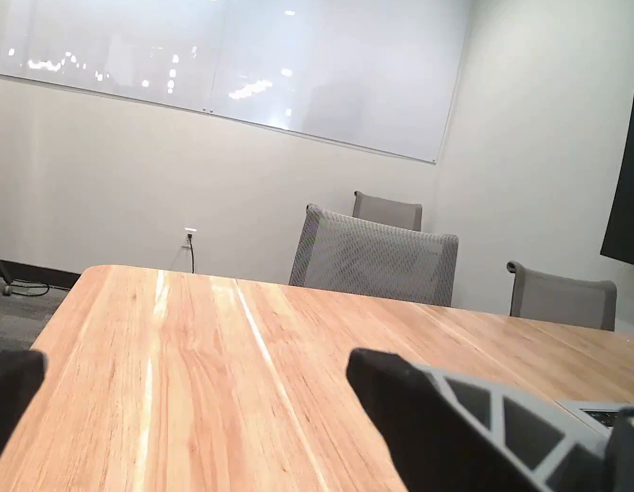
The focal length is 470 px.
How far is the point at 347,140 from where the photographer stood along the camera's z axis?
9.803ft

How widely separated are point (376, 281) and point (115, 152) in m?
1.95

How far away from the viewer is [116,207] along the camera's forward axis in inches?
105.17

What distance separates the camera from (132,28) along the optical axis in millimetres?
2495

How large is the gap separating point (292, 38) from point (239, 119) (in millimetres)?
583

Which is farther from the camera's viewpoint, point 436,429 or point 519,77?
point 519,77

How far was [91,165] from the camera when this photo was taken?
2.58m

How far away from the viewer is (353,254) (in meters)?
1.39

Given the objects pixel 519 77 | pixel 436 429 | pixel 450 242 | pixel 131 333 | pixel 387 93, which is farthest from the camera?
pixel 387 93

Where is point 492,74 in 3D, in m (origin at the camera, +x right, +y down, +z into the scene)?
(1.030, -0.973, 2.767)

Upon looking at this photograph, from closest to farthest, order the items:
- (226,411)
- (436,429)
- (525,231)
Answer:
(436,429) → (226,411) → (525,231)

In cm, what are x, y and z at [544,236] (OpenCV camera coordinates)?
(105.0, -4.2, 226.0)

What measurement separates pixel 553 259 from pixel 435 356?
158.5 cm

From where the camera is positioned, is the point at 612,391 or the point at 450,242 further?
the point at 450,242

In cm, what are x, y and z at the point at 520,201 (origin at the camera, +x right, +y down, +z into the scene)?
(101.4, -21.8, 243.9)

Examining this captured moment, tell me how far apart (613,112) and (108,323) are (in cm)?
214.2

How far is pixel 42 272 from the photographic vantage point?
2.62m

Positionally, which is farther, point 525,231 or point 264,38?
point 264,38

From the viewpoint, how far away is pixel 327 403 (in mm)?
570

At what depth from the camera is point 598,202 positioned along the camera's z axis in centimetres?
199.8

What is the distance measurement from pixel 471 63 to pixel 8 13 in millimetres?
2764

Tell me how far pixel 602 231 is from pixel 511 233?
21.23 inches

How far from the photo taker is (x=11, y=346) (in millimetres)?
1834
